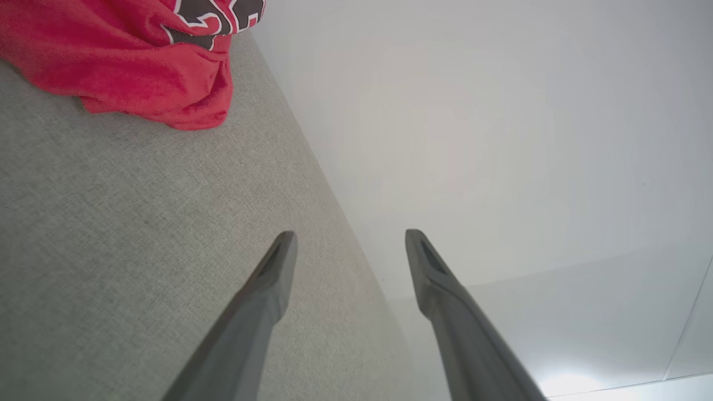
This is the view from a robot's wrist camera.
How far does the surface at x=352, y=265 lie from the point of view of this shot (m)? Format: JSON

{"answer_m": 0.388}

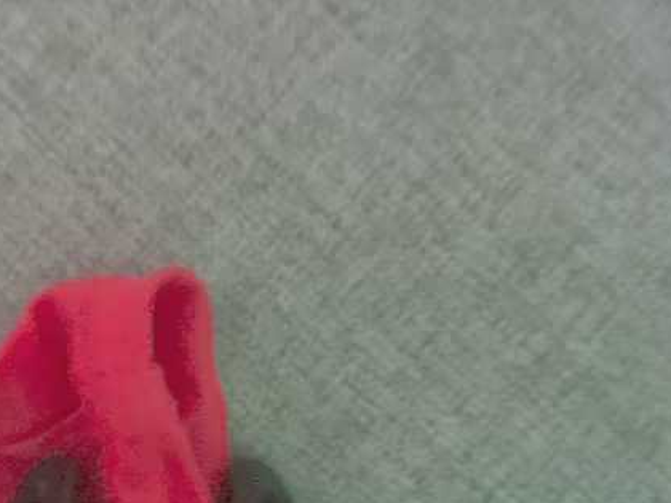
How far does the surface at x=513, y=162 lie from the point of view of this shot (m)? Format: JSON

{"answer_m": 0.100}

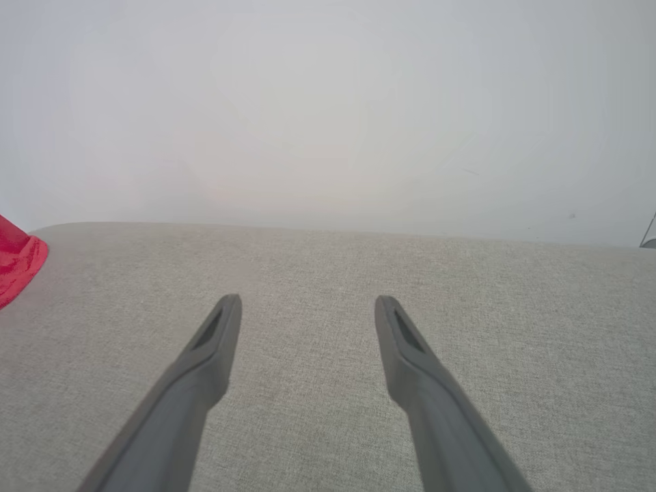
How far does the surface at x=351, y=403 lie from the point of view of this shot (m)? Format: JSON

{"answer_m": 0.206}

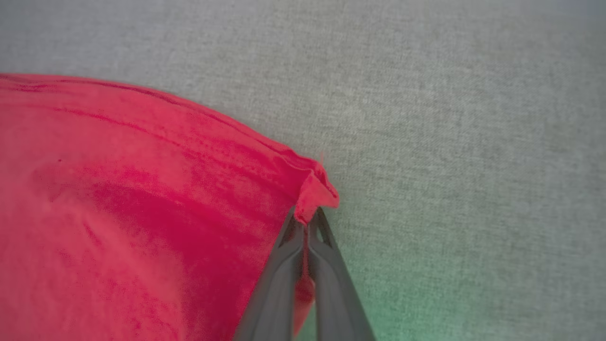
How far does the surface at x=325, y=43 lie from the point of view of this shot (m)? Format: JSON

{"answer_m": 0.124}

